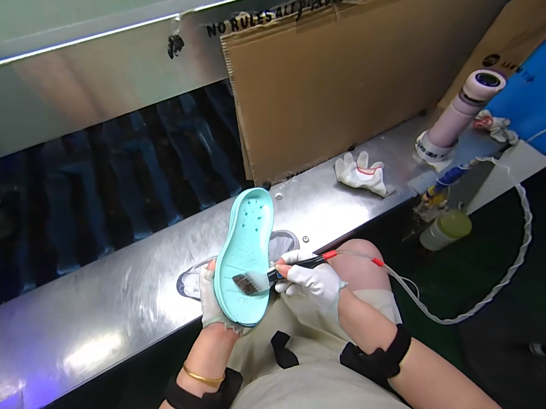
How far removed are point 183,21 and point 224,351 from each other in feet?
1.43

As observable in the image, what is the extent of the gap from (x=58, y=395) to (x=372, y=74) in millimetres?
879

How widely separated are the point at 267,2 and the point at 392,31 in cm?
25.7

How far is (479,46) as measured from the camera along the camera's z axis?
0.60m

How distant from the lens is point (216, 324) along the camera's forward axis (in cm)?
34.2

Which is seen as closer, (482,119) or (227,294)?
(227,294)

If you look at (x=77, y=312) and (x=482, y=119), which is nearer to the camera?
(x=77, y=312)

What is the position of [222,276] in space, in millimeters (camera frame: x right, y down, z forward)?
(-78, 112, 367)

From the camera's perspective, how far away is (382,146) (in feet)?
2.31

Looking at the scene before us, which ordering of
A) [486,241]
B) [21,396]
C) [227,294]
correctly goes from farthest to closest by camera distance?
[486,241], [21,396], [227,294]

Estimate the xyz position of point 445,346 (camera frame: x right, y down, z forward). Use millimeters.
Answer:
(755, 621, 1040)

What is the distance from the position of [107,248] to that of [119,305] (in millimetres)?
174

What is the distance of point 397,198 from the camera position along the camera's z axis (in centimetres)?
60.6

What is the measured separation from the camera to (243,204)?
0.42 metres

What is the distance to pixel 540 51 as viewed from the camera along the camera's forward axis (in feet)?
1.84

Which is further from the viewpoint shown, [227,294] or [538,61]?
[538,61]

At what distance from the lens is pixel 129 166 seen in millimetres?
762

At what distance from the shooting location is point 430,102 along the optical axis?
750 mm

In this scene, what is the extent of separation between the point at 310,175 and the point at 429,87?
423mm

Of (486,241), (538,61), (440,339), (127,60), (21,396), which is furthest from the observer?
(440,339)

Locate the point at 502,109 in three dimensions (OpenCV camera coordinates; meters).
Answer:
(0.668, -0.276, 0.691)

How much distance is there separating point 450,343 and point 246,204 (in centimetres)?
118.3

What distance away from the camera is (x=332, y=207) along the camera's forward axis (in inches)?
24.37
